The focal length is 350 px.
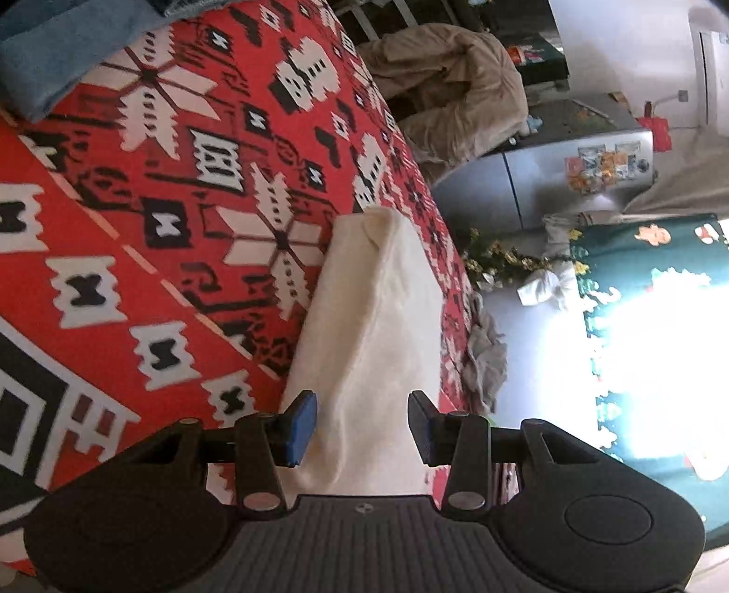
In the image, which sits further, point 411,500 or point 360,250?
point 360,250

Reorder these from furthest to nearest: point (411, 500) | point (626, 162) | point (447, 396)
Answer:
point (626, 162), point (447, 396), point (411, 500)

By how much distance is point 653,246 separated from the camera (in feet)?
3.857

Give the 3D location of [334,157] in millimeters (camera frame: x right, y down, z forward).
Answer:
(-26, -122, 288)

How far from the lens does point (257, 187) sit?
196mm

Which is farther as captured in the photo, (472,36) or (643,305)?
(643,305)

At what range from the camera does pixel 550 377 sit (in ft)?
4.219

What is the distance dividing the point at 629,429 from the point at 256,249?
128.3 centimetres

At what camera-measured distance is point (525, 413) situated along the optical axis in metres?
1.254

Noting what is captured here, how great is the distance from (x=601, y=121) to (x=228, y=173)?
1.862 metres

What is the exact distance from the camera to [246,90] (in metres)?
0.193

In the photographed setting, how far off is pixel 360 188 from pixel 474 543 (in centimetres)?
31.4

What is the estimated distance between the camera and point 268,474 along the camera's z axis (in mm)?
66

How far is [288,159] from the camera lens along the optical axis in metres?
0.227

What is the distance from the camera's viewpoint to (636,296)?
1.124 m

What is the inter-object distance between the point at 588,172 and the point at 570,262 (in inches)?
18.71

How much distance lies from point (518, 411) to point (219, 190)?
4.648 feet

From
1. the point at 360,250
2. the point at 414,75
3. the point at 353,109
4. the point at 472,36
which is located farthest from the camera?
the point at 414,75

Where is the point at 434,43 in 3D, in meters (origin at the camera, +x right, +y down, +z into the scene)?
(0.206, -0.764, 0.828)

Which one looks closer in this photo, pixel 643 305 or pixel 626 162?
pixel 643 305

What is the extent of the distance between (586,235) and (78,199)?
1695mm

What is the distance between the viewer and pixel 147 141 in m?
0.128

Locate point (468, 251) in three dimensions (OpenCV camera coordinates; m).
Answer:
(0.511, -0.227, 1.657)
